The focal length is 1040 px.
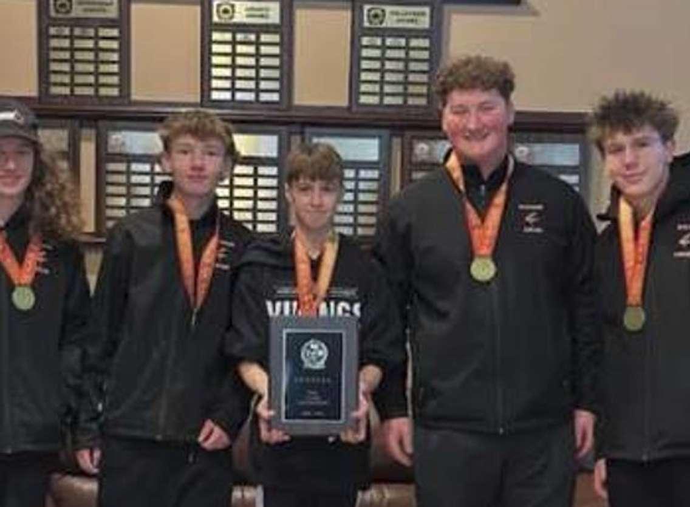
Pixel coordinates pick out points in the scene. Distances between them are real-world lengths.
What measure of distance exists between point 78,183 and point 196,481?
1531 millimetres

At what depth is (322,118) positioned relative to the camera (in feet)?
12.4

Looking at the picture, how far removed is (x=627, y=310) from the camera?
8.09ft

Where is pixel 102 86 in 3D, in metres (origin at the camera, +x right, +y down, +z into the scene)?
(-0.87, -0.60, 3.74)

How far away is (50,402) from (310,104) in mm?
1682

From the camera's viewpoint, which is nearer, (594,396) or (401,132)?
(594,396)

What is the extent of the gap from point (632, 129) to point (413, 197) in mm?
547

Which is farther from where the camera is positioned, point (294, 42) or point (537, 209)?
point (294, 42)

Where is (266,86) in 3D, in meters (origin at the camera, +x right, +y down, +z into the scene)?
(-0.28, -0.60, 3.77)

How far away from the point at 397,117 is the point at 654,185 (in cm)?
144

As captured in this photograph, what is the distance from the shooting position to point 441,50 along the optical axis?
12.4ft

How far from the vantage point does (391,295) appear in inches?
102

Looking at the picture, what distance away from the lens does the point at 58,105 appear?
146 inches

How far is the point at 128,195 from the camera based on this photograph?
3777mm

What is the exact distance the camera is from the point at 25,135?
8.27ft

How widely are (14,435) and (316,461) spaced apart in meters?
0.71

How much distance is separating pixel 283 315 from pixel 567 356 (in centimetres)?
69

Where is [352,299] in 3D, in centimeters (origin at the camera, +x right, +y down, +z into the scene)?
(2, 11, 259)

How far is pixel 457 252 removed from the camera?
2488 mm

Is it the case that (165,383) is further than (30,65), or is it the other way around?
(30,65)

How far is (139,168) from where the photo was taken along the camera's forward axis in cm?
377
